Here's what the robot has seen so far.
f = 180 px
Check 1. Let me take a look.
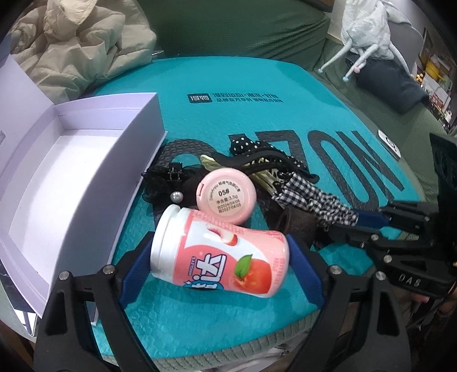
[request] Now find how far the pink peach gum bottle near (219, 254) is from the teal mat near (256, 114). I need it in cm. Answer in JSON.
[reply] {"estimate_cm": 24.2}
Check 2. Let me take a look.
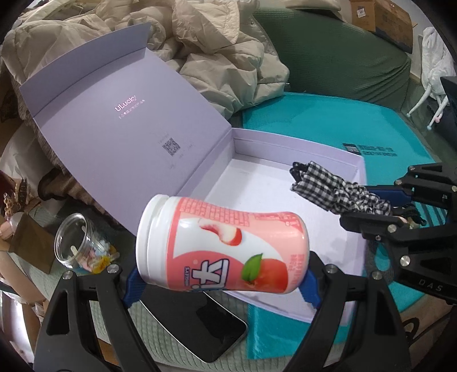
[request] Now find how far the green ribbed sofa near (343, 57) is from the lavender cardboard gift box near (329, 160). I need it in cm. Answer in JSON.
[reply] {"estimate_cm": 52.8}
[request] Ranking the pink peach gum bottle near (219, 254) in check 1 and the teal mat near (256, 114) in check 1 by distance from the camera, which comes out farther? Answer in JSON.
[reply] {"estimate": "teal mat"}
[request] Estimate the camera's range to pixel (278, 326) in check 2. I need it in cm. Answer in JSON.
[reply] {"estimate_cm": 13.9}
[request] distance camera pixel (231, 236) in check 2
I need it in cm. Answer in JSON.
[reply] {"estimate_cm": 7.5}
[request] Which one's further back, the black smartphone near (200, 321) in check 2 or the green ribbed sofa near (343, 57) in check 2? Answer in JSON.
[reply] {"estimate": "green ribbed sofa"}
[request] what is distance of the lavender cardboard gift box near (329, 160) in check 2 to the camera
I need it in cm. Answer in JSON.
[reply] {"estimate_cm": 23.4}
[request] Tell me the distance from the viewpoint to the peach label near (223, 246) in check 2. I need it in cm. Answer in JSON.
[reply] {"estimate_cm": 7.2}
